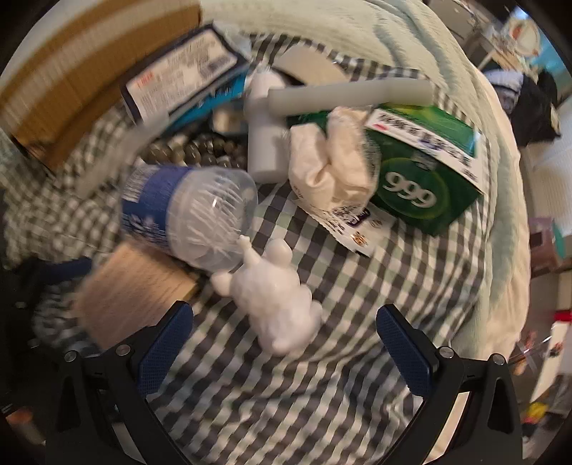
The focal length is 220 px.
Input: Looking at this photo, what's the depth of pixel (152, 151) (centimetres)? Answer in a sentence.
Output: In this image, the depth of pixel (152, 151) is roughly 13.6 cm.
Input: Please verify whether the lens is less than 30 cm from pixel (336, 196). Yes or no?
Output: Yes.
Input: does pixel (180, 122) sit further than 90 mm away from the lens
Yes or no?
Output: Yes.
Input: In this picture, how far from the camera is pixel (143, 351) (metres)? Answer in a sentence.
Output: The depth of pixel (143, 351) is 0.061 m.
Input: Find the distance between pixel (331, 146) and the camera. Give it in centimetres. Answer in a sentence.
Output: Pixel (331, 146) appears at a camera distance of 13.5 cm.
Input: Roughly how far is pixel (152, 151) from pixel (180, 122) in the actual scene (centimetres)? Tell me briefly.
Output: Straight-line distance, pixel (152, 151) to pixel (180, 122): 4.0 cm.
